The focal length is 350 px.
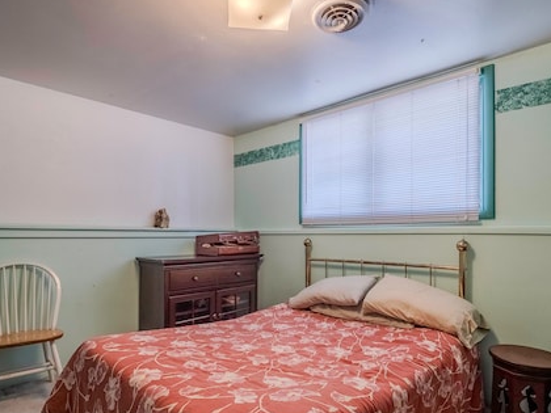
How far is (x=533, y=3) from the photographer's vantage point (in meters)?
1.73

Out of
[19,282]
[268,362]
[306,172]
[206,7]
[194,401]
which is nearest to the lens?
[194,401]

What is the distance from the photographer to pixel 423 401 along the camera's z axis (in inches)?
56.1

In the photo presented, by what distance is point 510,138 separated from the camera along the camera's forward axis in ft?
7.17

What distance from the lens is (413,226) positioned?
2574mm

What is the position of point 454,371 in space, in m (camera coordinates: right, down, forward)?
(0.92, 0.85, 1.71)

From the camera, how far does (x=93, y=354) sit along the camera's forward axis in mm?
1570

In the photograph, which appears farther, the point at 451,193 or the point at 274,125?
the point at 274,125

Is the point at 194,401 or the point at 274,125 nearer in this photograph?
the point at 194,401

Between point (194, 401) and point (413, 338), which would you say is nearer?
point (194, 401)

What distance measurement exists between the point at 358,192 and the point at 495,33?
1.35 meters

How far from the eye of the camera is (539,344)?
1.96 m

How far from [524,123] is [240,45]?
1.76 meters

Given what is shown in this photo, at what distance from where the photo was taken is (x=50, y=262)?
2725 millimetres

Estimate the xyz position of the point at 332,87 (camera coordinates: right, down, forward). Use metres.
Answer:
(0.44, -0.89, 2.74)

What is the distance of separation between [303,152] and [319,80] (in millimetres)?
830

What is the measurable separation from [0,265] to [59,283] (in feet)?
1.28

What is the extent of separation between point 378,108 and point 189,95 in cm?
149

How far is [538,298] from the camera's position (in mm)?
1991

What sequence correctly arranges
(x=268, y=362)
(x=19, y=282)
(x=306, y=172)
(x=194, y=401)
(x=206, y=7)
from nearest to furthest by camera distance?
(x=194, y=401), (x=268, y=362), (x=206, y=7), (x=19, y=282), (x=306, y=172)

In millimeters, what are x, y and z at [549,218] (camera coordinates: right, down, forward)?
(1595, 77, 2012)

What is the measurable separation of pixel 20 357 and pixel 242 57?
2.64 metres

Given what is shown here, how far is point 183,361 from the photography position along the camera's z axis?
4.81ft
